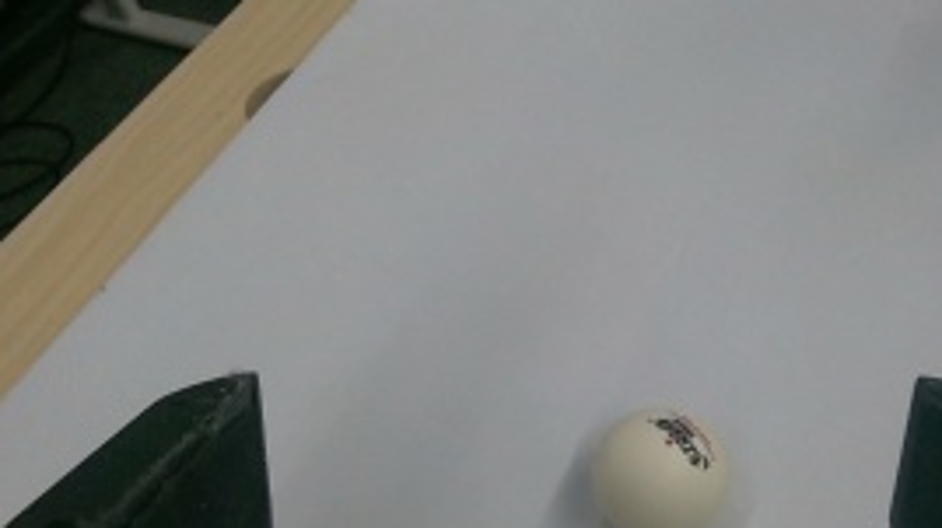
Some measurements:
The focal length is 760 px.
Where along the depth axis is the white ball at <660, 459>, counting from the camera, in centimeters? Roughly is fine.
I'd estimate 22 cm.

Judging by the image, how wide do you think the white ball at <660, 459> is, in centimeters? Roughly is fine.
Roughly 4 cm.

